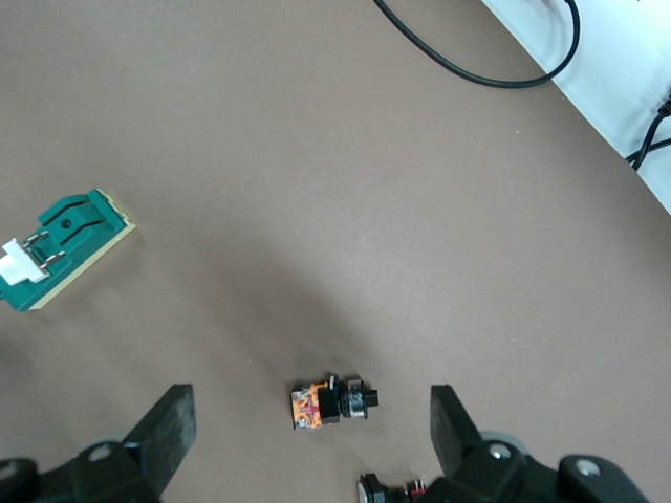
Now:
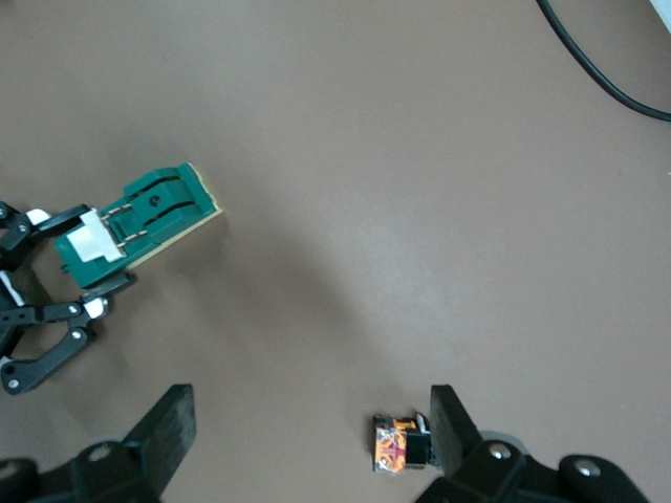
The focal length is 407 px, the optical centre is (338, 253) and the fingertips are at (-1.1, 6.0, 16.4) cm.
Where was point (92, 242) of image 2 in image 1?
[15, 266]
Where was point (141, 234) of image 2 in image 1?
[60, 254]
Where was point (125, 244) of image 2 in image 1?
[47, 265]
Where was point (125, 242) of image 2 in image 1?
[46, 263]
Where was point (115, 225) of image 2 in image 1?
[38, 251]
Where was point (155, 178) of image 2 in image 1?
[64, 205]
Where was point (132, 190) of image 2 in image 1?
[45, 217]
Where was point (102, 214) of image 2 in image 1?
[24, 242]
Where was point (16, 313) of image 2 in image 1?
out of view
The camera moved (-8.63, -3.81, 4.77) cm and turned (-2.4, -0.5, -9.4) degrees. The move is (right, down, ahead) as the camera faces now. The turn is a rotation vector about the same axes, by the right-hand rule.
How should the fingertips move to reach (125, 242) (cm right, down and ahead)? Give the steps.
Same point in image 1: (46, 263)
Lens distortion: small
With the camera's turn undone = (46, 263) rotated by (2.4, 0.5, 9.4) degrees = (54, 199)
Parallax in x = 54 − 125 = -71 px
Pixels from centre = 54 − 338 = -284 px
Depth = (focal length × move right − pixels from centre × move ahead) ÷ parallax = (407 × (-8.63) − (-284) × 4.77) ÷ (-71) = (-3512.41 − (-1354.68)) ÷ (-71) = -2157.73 ÷ (-71) = 30.4 cm
Right of the camera ≈ -16.1 cm
Down from the camera ≈ -0.8 cm
Offset = (right, down, depth) − fingertips = (-16.1, -0.8, 30.4) − (-1.1, 6.0, 16.4) = (-15.0, -6.8, 14.0) cm
Between the fingers? no
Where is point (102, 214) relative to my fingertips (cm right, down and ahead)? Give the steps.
Same point in image 1: (24, 242)
Lens distortion: small
With the camera's turn undone = (24, 242) rotated by (2.4, 0.5, 9.4) degrees = (36, 174)
Parallax in x = 36 − 102 = -66 px
Pixels from centre = 36 − 338 = -302 px
Depth = (focal length × move right − pixels from centre × move ahead) ÷ parallax = (407 × (-8.63) − (-302) × 4.77) ÷ (-66) = (-3512.41 − (-1440.54)) ÷ (-66) = -2071.87 ÷ (-66) = 31.4 cm
Right of the camera ≈ -18.4 cm
Down from the camera ≈ -3.0 cm
Offset = (right, down, depth) − fingertips = (-18.4, -3.0, 31.4) − (-1.1, 6.0, 16.4) = (-17.3, -9.0, 15.0) cm
Between the fingers? no
